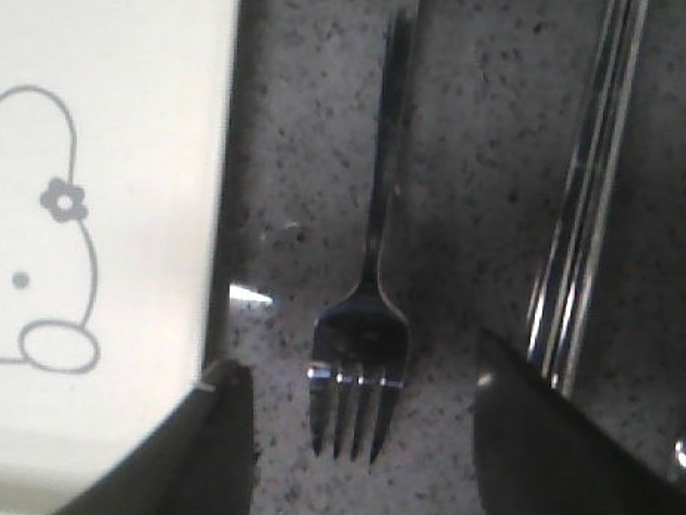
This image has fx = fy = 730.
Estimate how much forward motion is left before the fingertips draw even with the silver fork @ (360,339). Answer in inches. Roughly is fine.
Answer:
3 inches
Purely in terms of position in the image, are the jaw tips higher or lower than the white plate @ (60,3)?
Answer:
lower
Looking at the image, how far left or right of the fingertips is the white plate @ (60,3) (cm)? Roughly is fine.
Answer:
8 centimetres left
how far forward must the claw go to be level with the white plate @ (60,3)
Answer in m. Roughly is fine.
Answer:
0.09 metres
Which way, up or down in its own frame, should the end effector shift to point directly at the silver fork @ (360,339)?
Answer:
down
